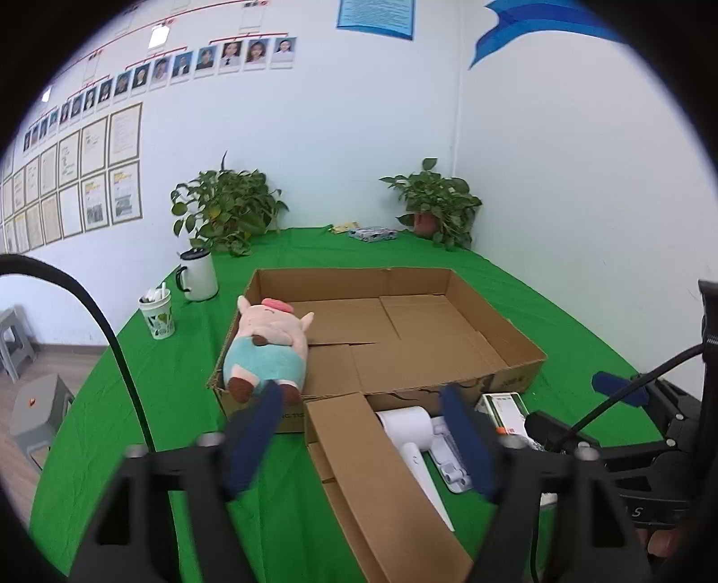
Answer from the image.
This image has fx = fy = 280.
**Is the separation between the pig at (x=269, y=350) and the camera under 20 cm? True or false?**
false

**Depth of the patterned cup at (x=157, y=316) from the viewer (cm)?**
39.4

**camera to the tissue pack at (x=373, y=234) distance pls
Measure in cm.**
109.7

**Give me the depth of the surface at (x=210, y=401). Measure in cm.**
31.5

**The surface at (x=492, y=375) and the surface at (x=389, y=196): which one is nearer to the camera?**
surface at (x=492, y=375)

**Is it the surface at (x=384, y=199) or the surface at (x=294, y=281) that's closer to the camera?**
surface at (x=294, y=281)

**Depth reading at the surface at (x=469, y=308) (cm)?**
54.9

**Could you tell me how far apart the patterned cup at (x=157, y=316) and the surface at (x=492, y=375) really are (cm)?**
53.2

